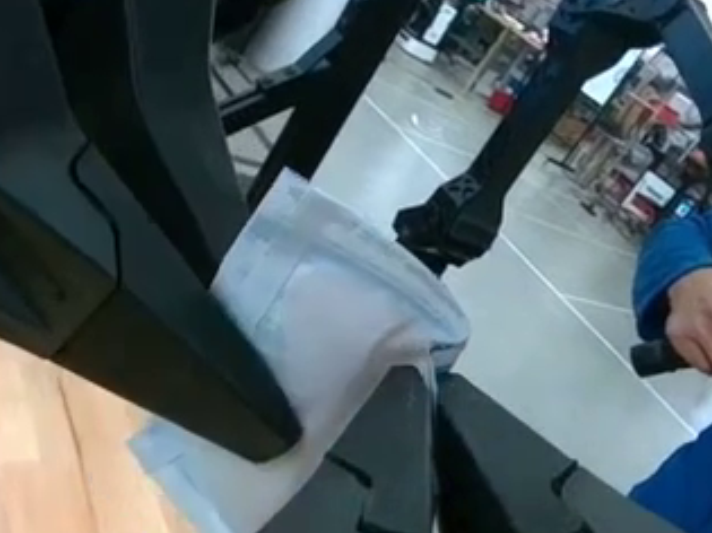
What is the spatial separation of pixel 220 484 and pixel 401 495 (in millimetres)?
56

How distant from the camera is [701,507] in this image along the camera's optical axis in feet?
2.314

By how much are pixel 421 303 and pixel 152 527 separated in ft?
1.258

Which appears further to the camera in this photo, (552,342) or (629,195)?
(629,195)

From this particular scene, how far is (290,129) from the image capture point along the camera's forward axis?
61.0 cm

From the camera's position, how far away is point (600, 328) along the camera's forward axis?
13.328 feet

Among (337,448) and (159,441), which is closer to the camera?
(337,448)

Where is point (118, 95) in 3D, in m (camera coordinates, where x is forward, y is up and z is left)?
(0.109, 0.025, 0.035)

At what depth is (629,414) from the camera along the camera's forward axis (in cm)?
332.3

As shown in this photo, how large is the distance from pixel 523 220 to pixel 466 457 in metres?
4.951

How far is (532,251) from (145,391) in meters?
4.525

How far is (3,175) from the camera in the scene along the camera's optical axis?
91mm

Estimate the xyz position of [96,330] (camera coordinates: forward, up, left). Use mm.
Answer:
(102, -9, 36)

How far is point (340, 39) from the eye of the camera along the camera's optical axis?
1.887ft

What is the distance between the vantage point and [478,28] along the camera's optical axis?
4.464 metres

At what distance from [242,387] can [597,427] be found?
319.3 centimetres

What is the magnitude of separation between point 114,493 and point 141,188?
1.234 feet

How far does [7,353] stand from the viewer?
19.07 inches

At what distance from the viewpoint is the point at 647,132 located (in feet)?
14.611

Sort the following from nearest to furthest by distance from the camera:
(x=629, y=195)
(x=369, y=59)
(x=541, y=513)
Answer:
(x=541, y=513)
(x=369, y=59)
(x=629, y=195)

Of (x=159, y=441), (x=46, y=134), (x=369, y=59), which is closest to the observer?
(x=46, y=134)

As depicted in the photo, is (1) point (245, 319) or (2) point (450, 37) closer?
(1) point (245, 319)

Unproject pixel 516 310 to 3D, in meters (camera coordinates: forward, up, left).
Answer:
(3.616, -0.219, -0.797)
